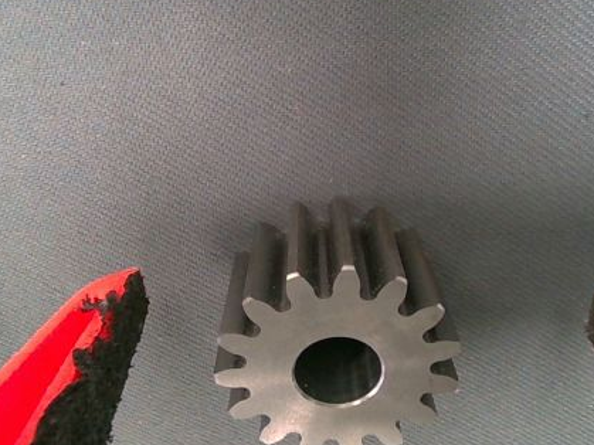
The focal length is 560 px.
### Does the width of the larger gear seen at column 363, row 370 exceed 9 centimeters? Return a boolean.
False

